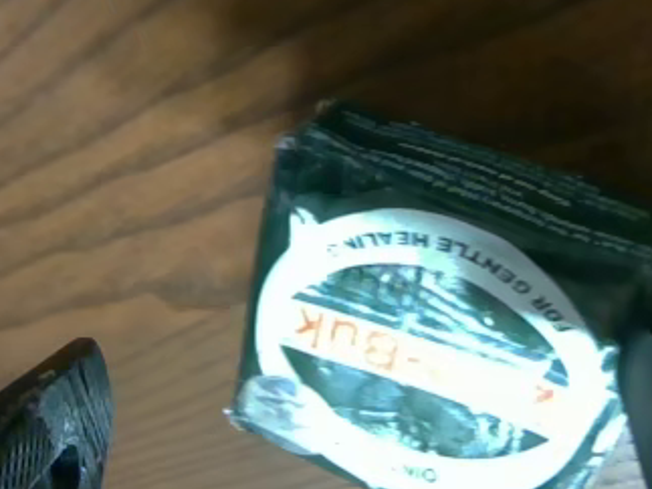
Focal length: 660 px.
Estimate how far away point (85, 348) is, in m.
0.089
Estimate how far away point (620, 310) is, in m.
0.094
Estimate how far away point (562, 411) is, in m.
0.099
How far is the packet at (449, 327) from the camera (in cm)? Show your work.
True size ≈ 5.9 cm
Endpoints: (255, 264), (614, 381)
Size in pixels = √((614 - 255)² + (381 - 264)²) = 378 px
Depth = focal length · true size / size in pixels = 660 · 5.9 / 378 = 10.3 cm
